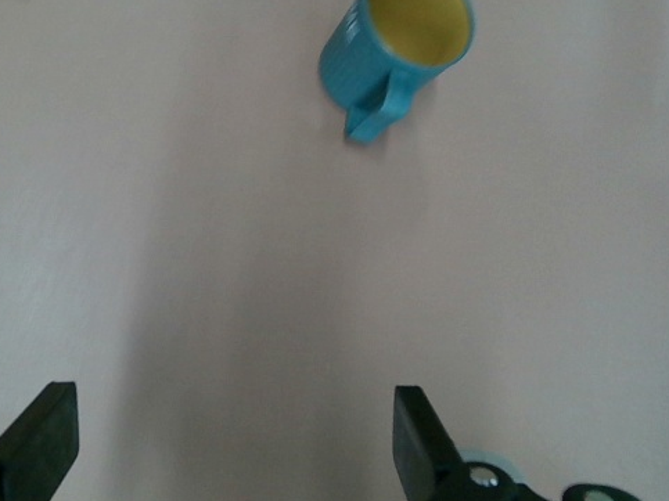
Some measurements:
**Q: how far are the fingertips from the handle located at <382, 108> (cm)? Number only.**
23.1

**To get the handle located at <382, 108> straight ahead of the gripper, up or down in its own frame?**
up

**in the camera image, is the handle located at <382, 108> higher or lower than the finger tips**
higher

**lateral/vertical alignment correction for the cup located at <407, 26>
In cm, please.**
right by 10.8; up by 16.1

